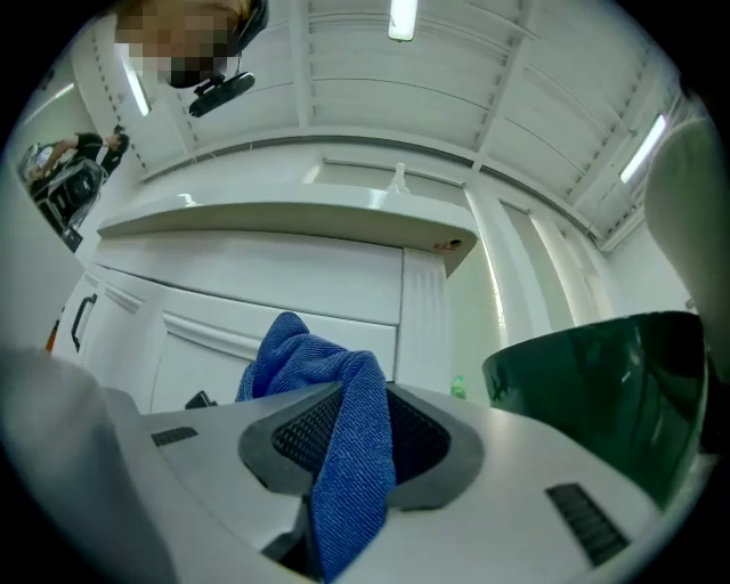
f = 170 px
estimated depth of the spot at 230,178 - 116.0cm.
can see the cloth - YES.
